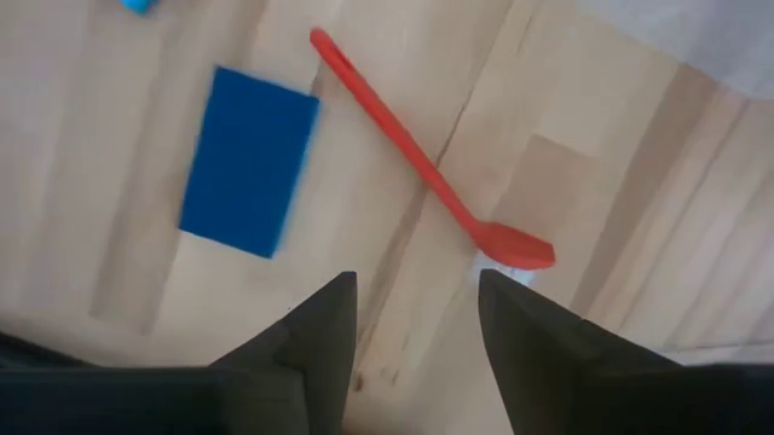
If a wipe transition reveals the image starting from the left edge, is the gripper revealed after or before the blue sponge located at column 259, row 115?

After

Splitting the image down the middle and listing items per half, on which half's list, right or left, does the blue sponge not appear?

Right

